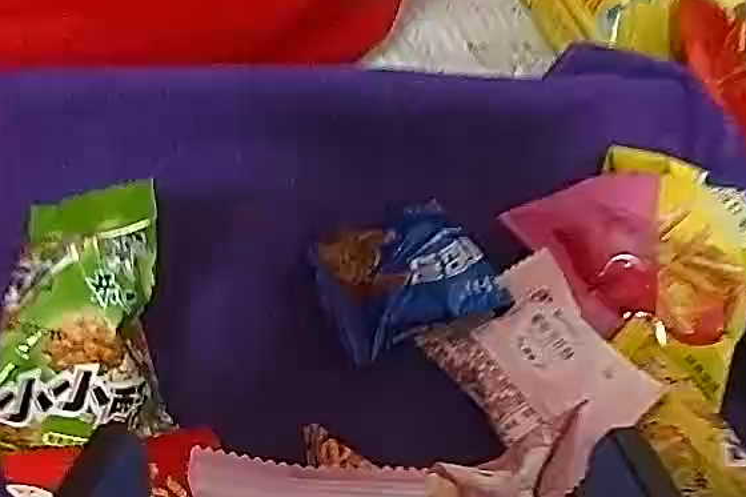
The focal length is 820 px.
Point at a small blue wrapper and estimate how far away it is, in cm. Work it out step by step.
Pixel: (401, 277)
Endpoints: (325, 308), (484, 251)
Size in pixels = √((484 - 325)² + (308 - 251)²) = 169 px
Actual size ≈ 5.5 cm
Distance = focal length · actual size / size in pixels = 820 · 5.5 / 169 = 26.7 cm
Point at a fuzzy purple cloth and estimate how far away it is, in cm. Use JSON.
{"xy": [236, 159], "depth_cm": 27.2}
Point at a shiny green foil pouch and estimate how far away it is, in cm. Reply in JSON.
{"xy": [71, 332], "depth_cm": 18.5}
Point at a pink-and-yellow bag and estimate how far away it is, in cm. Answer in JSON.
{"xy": [664, 239], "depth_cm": 26.4}
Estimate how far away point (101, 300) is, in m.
0.188
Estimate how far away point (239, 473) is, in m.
0.178
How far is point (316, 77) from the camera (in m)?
0.276
